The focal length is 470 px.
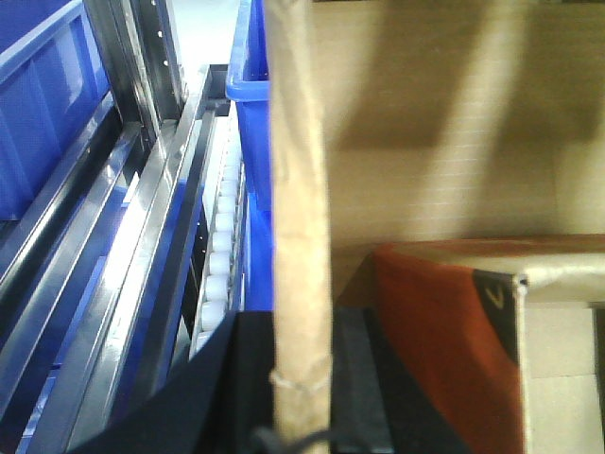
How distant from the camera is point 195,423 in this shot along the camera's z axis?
0.07 metres

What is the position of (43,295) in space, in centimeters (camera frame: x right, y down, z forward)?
(-25.3, 9.2, 48.2)

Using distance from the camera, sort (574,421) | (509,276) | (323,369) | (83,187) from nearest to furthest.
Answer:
1. (323,369)
2. (509,276)
3. (574,421)
4. (83,187)

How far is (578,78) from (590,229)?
8.9cm

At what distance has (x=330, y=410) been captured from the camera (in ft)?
0.25

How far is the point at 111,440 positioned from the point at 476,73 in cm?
27.1

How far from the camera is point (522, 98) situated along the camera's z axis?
0.28m

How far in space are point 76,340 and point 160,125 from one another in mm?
416

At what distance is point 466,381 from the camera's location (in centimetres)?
15.9

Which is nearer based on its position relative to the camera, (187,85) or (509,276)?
(509,276)

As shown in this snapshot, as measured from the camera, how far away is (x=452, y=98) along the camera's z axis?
0.899 feet

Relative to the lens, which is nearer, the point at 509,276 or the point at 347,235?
the point at 509,276

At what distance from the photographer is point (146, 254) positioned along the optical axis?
532mm

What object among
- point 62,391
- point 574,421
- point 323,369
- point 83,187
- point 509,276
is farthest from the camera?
point 83,187

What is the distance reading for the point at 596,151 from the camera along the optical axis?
28.4 cm

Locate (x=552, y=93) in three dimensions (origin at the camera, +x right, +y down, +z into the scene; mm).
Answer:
(155, -67, 279)

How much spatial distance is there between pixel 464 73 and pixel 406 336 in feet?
0.51

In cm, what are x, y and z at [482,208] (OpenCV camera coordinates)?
(11.2, 0.2, 27.3)

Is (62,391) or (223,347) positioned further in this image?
(62,391)

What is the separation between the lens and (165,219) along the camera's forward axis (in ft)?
1.93

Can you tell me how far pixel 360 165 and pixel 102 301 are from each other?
0.33 meters

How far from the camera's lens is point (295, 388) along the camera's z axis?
77mm
